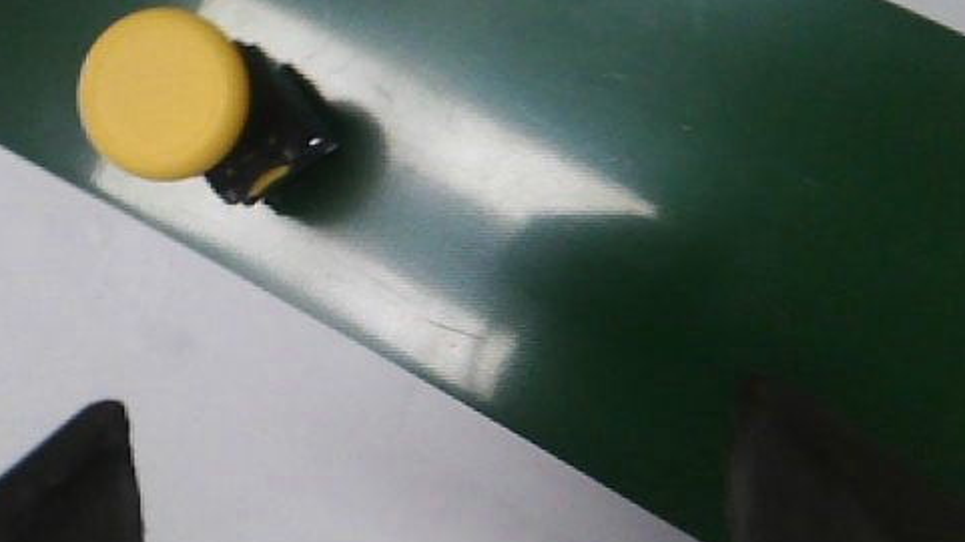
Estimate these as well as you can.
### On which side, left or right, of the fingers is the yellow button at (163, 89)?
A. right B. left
B. left

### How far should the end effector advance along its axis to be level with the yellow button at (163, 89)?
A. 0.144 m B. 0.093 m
B. 0.093 m

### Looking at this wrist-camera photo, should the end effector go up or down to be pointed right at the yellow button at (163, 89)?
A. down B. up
B. up

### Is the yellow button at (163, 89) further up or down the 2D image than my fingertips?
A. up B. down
A. up

